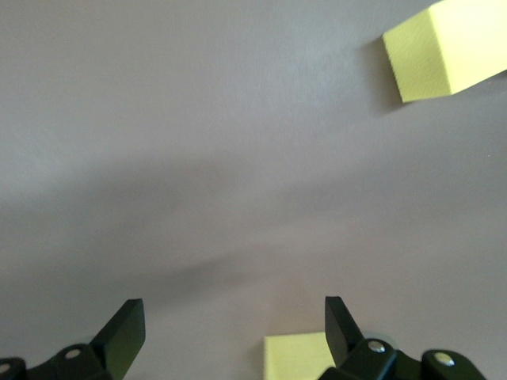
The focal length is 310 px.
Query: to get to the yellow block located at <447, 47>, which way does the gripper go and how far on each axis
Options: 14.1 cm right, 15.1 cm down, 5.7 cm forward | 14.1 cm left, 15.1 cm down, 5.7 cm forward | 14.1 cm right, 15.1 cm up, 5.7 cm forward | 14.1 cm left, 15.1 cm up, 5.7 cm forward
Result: 14.1 cm right, 15.1 cm up, 5.7 cm forward
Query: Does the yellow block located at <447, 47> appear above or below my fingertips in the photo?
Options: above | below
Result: above
